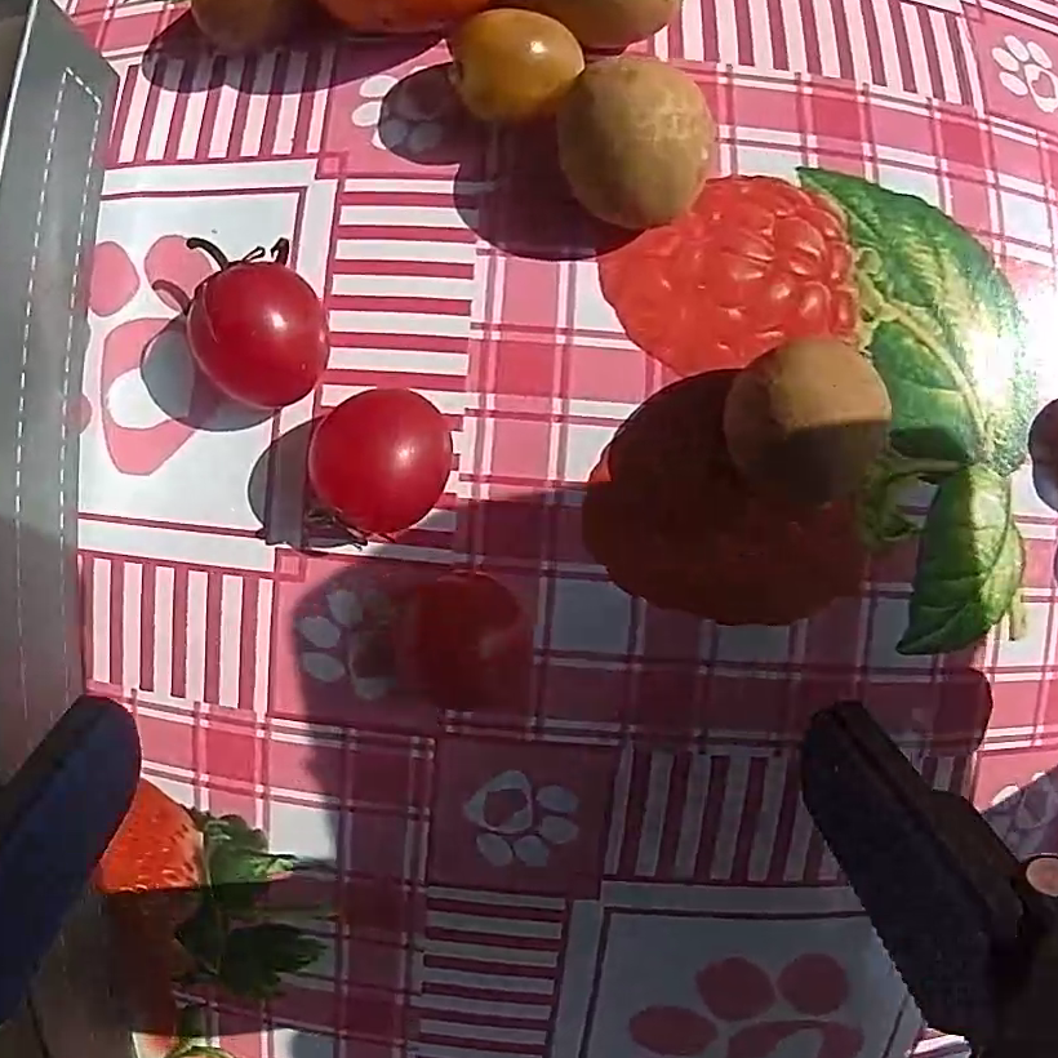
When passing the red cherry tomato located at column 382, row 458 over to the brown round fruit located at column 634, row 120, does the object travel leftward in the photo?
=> no
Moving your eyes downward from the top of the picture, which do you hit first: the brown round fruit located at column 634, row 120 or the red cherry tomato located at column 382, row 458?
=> the brown round fruit
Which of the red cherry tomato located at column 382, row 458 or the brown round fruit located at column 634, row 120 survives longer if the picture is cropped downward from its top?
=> the red cherry tomato
